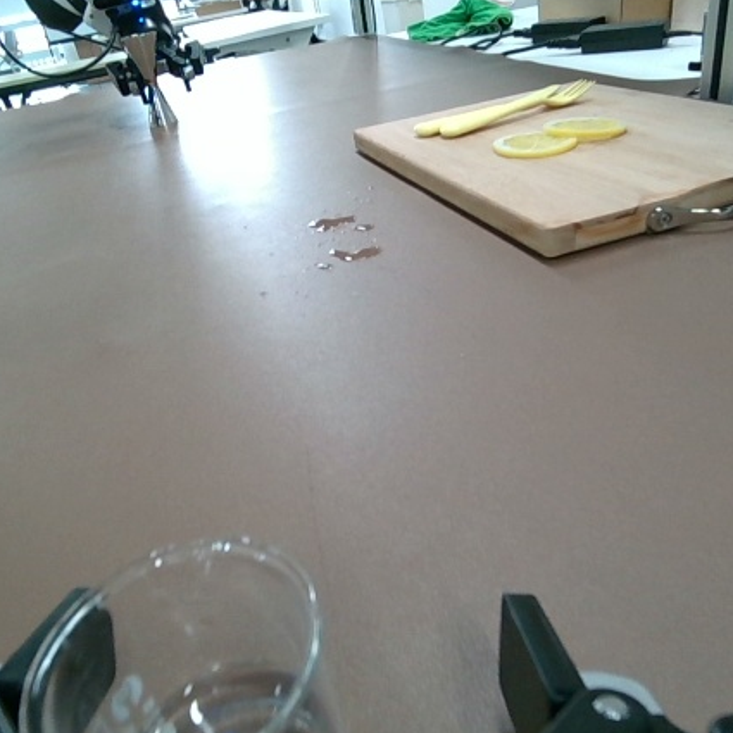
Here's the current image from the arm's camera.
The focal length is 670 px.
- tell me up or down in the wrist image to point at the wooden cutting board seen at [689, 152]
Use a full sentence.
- From the wrist cam's viewpoint, getting the tool on the wooden cutting board seen at [689, 152] means going up.
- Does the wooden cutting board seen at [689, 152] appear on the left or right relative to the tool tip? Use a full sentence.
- Relative to the end effector, the wooden cutting board seen at [689, 152] falls on the right.
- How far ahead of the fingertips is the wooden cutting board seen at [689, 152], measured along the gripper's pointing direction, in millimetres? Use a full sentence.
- Measured along the approach axis, the fingertips are short of the wooden cutting board seen at [689, 152] by 268 mm.
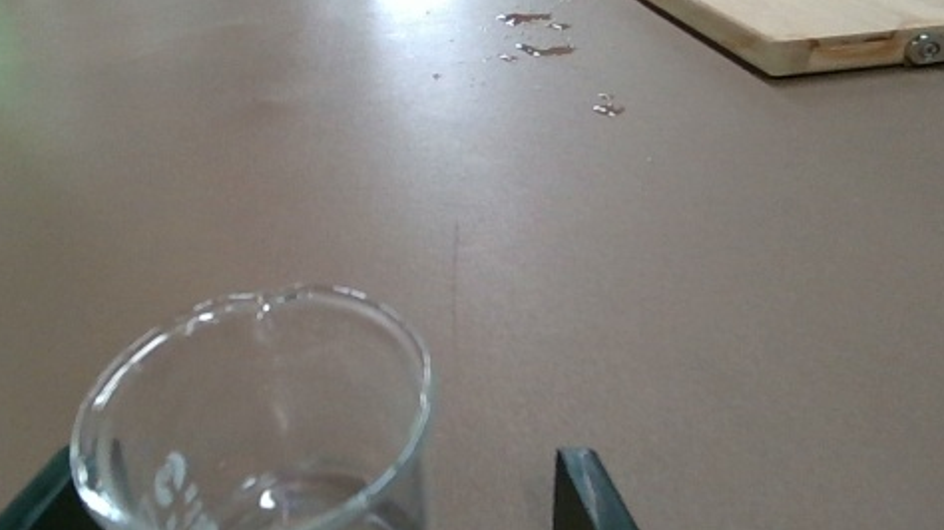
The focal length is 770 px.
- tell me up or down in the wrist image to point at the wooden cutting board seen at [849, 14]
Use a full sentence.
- From the wrist cam's viewpoint, getting the tool on the wooden cutting board seen at [849, 14] means going up.
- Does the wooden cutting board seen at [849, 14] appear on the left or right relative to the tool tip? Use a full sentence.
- Relative to the end effector, the wooden cutting board seen at [849, 14] falls on the right.
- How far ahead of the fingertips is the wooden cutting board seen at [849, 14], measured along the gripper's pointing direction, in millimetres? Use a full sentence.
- Measured along the approach axis, the fingertips are short of the wooden cutting board seen at [849, 14] by 203 mm.
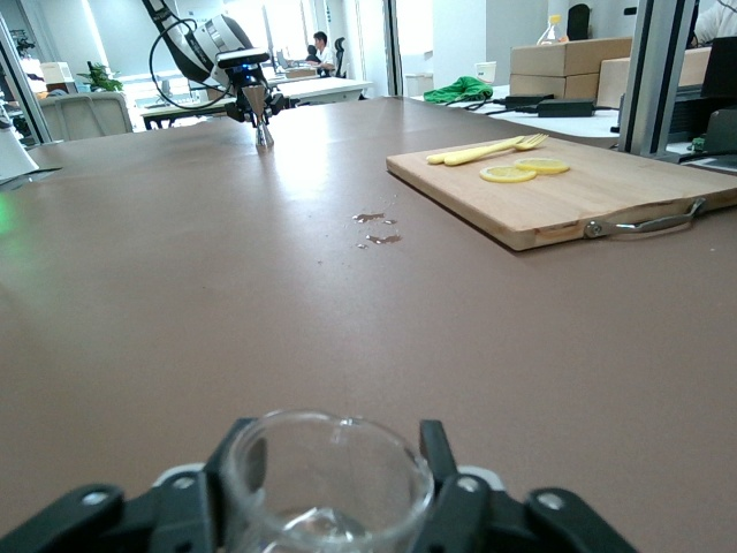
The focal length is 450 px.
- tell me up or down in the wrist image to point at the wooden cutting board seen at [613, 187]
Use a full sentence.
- From the wrist cam's viewpoint, getting the tool on the wooden cutting board seen at [613, 187] means going up.
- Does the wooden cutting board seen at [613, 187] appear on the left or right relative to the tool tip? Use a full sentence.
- Relative to the end effector, the wooden cutting board seen at [613, 187] falls on the right.
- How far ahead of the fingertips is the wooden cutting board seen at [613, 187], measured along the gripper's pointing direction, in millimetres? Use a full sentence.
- Measured along the approach axis, the fingertips are short of the wooden cutting board seen at [613, 187] by 253 mm.
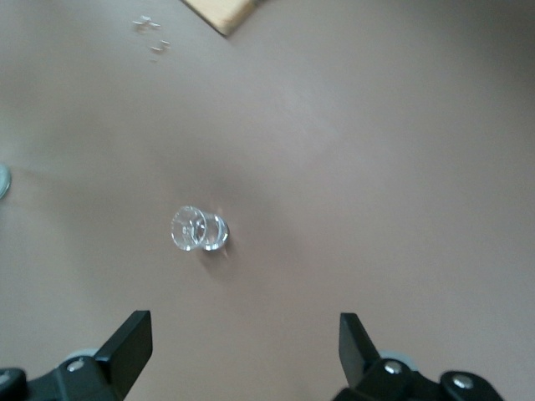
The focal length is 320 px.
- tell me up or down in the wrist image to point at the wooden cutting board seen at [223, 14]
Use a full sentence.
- From the wrist cam's viewpoint, getting the tool on the wooden cutting board seen at [223, 14] means going up.
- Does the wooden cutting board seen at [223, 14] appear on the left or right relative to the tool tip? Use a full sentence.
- Relative to the end effector, the wooden cutting board seen at [223, 14] falls on the left.
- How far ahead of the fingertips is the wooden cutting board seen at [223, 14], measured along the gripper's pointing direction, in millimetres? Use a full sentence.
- Measured along the approach axis, the fingertips are short of the wooden cutting board seen at [223, 14] by 326 mm.
